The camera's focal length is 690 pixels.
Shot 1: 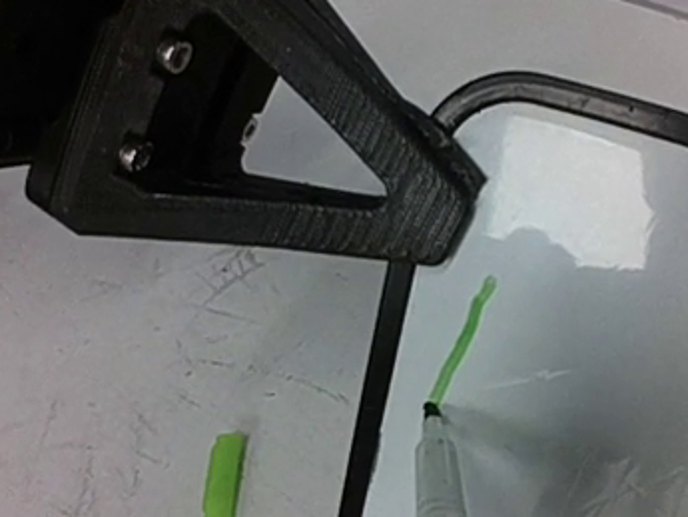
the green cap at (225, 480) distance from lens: 289 mm.
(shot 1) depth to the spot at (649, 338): 116 mm.
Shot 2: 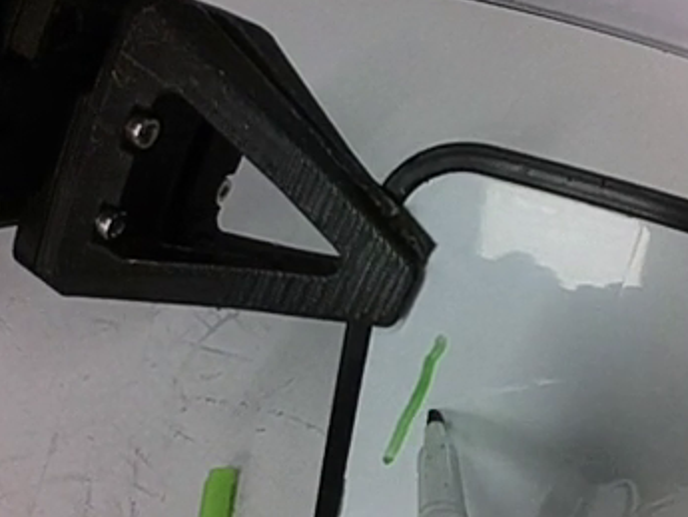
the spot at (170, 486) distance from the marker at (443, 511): 238 mm.
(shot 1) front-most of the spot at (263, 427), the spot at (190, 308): The spot at (263, 427).
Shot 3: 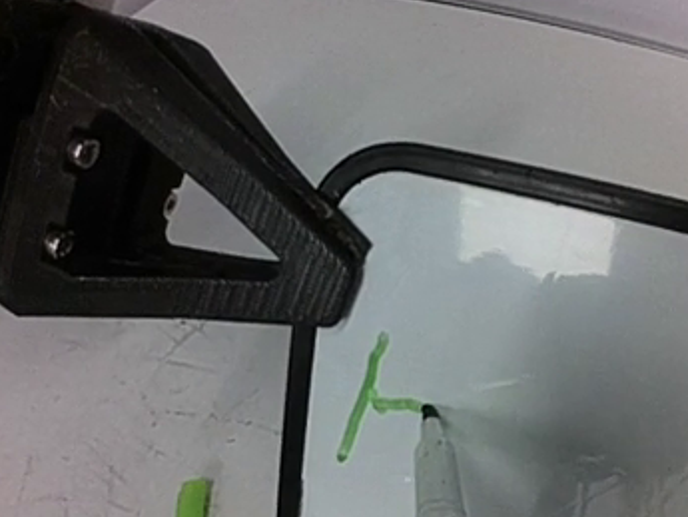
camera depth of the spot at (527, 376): 129 mm.
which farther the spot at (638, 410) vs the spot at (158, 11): The spot at (158, 11).
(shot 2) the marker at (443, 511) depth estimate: 106 mm.
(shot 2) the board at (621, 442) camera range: 124 mm.
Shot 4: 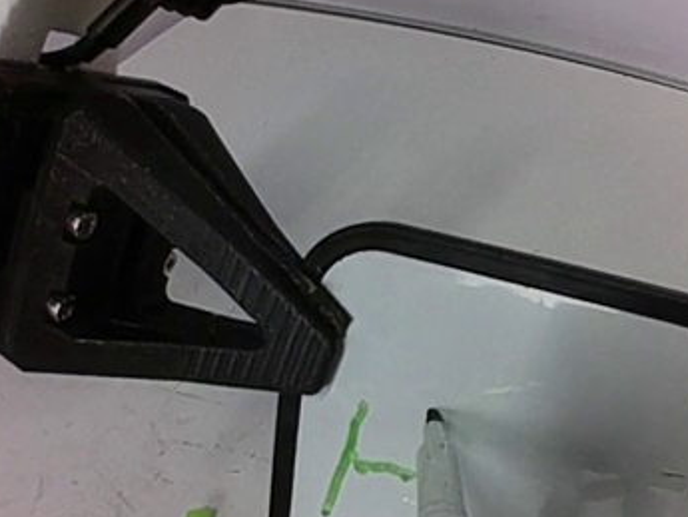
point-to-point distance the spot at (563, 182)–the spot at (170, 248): 321 mm.
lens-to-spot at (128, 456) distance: 350 mm.
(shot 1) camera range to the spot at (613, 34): 469 mm.
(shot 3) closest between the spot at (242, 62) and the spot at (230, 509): The spot at (230, 509).
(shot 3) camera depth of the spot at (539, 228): 122 mm.
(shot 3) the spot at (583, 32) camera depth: 567 mm.
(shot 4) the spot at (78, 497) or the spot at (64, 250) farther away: The spot at (78, 497).
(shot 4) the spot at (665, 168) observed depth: 428 mm.
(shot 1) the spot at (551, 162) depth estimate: 119 mm.
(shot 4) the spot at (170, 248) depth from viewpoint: 181 mm.
